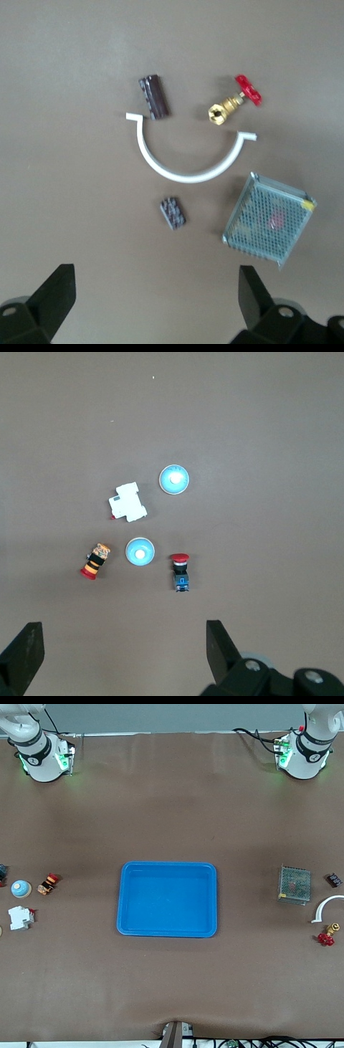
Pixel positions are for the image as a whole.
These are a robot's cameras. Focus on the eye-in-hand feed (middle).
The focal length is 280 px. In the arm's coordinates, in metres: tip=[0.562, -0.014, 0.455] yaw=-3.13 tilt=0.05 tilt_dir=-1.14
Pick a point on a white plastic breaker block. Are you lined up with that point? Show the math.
White plastic breaker block: pixel (127, 502)
Going straight down, the gripper lands at: (140, 538)
Offset right in the image ≈ -0.024 m
Offset up in the image ≈ 0.077 m
Image right, in the arm's axes = (cos(yaw), sin(yaw)) = (cos(-3.13), sin(-3.13)) = (-1.000, -0.012)
Image up, in the arm's axes = (-sin(yaw), cos(yaw)) = (0.012, -1.000)
Move = offset right × image right + offset up × image up = -0.024 × (-1.000, -0.012) + 0.077 × (0.012, -1.000) = (0.025, -0.077) m
Goal = tip + move = (0.562, -0.014) + (0.025, -0.077) = (0.587, -0.091) m
Distance to move = √(0.025² + (-0.077)²) = 0.081 m
Lined up (within 0.02 m)? 0.081 ≥ 0.02, so no
